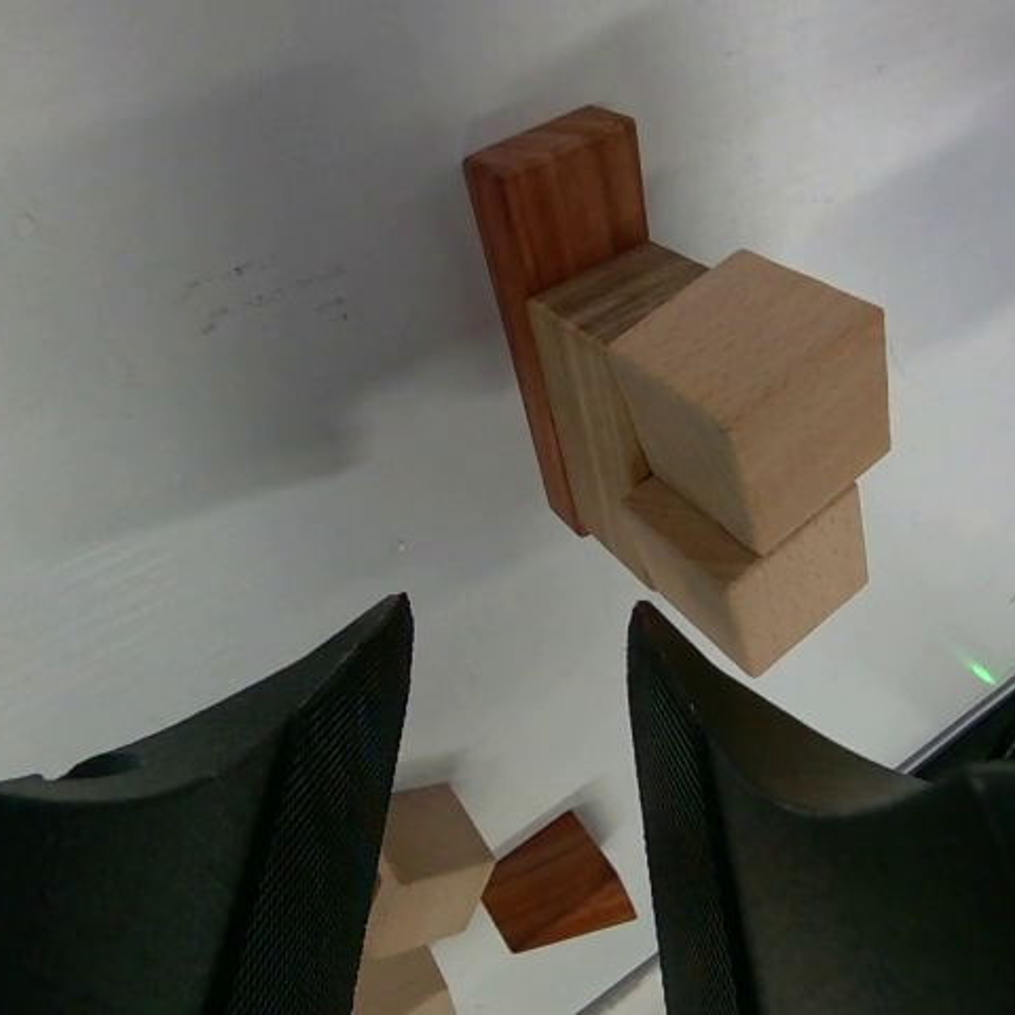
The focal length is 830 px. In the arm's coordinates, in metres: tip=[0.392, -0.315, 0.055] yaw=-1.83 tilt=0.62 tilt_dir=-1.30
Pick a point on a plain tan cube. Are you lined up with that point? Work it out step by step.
Plain tan cube: at (753, 381)
Spot straight below the gripper: (410, 493)
Error right in the picture ~ 0.025 m
Error up in the picture ~ 0.049 m
Picture right, in the arm's axes = (cos(yaw), sin(yaw)) = (cos(-1.83), sin(-1.83)) = (-0.256, -0.967)
Picture up, in the arm's axes = (-sin(yaw), cos(yaw)) = (0.967, -0.256)
Move = error right * picture right + error up * picture up = 0.025 * (-0.256, -0.967) + 0.049 * (0.967, -0.256) = (0.041, -0.037) m
Target = tip + move = (0.392, -0.315) + (0.041, -0.037) = (0.433, -0.352) m
Length of the move = sqrt(0.041**2 + (-0.037)**2) = 0.055 m
Lined up (within 0.02 m)? 0.055 >= 0.02, so no
